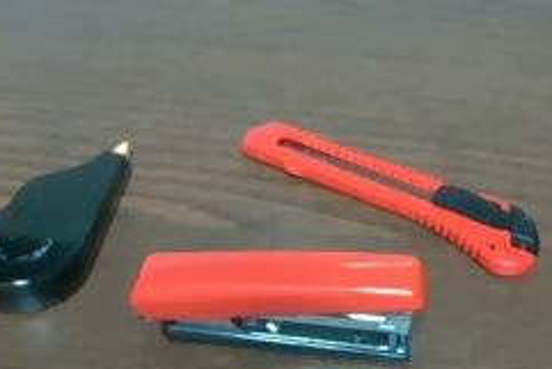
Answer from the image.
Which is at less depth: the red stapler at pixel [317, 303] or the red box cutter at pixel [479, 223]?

Going with the red stapler.

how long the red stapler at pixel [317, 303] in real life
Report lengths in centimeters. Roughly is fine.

Somewhere around 10cm.

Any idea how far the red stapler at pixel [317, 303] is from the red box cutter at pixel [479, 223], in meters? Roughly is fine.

Around 0.09m, point to point.

